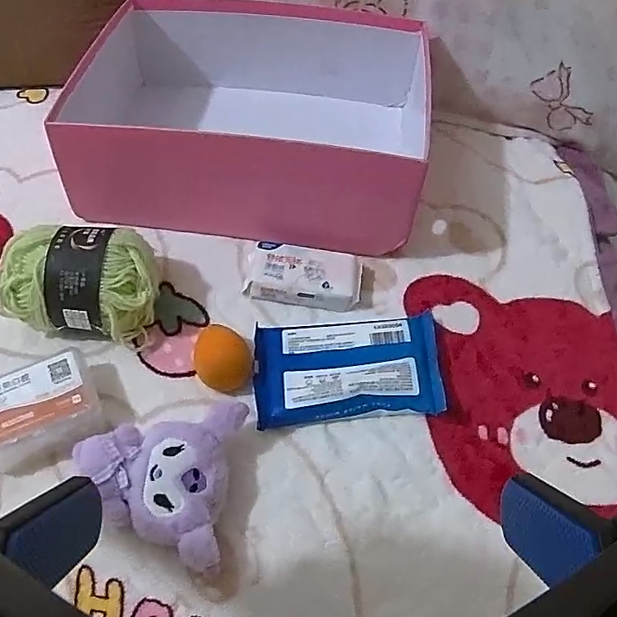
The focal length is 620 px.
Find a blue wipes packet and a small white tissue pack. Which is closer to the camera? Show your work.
Blue wipes packet: at (350, 376), depth ~ 41.8 cm
Small white tissue pack: at (303, 277), depth ~ 46.9 cm
Compare the depths: 41.8 < 46.9
Closer to the camera: blue wipes packet
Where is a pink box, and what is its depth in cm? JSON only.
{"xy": [238, 179], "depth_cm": 44.7}
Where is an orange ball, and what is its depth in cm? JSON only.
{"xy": [222, 355], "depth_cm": 41.6}
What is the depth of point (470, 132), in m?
0.587
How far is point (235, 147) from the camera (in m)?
0.418
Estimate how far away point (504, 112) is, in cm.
57.1
